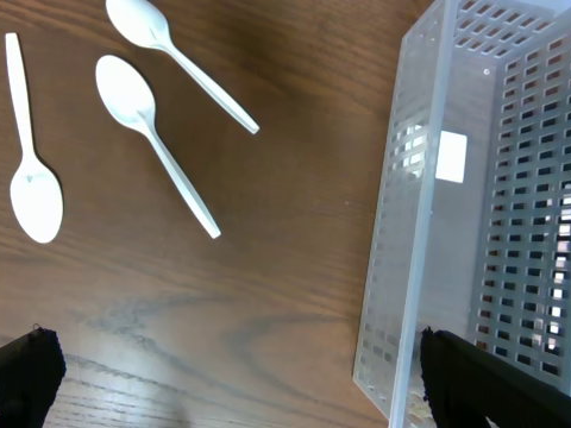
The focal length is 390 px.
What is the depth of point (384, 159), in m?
0.344
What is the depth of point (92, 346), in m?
0.302
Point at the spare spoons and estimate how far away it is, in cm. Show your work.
Pixel: (32, 178)
Edges: (9, 33), (44, 243)
Span in the image = √((44 - 9)² + (243 - 33)²) = 213 px
Real span ≈ 17.1 cm
Distance = focal length × real span / span in the image = 390 × 17.1 / 213 = 31.3 cm
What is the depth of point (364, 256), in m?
0.338
